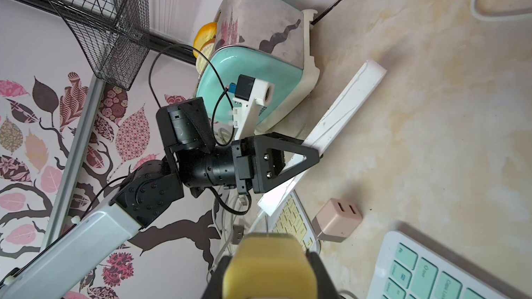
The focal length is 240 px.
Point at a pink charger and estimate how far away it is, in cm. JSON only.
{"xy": [337, 220], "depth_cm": 27.0}
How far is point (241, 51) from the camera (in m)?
0.388
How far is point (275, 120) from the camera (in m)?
0.523
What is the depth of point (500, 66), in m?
0.196
